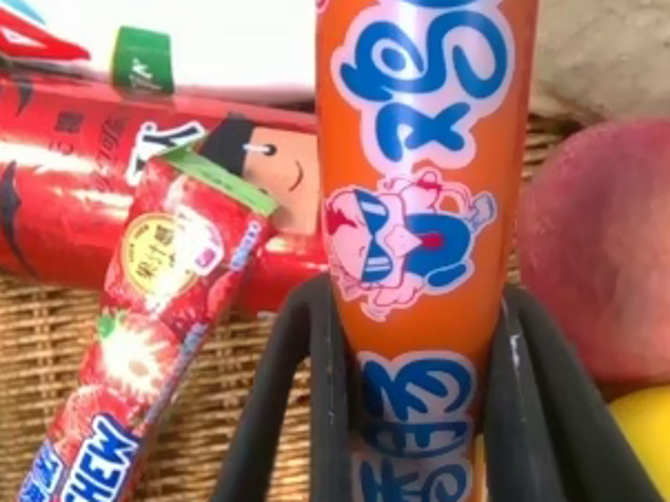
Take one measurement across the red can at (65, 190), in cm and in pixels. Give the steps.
True size ≈ 5.5 cm
Opposite edges: (51, 282), (82, 80)
Size in the image = √((82 − 51)² + (282 − 80)²) = 204 px
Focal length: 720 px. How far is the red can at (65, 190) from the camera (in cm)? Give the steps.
Depth = focal length × true size / size in the image = 720 × 5.5 / 204 = 19.4 cm
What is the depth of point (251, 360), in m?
0.23
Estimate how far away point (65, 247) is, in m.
0.19
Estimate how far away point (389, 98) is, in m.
0.09
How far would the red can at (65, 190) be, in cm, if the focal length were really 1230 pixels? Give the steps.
Depth = focal length × true size / size in the image = 1230 × 5.5 / 204 = 33.2 cm
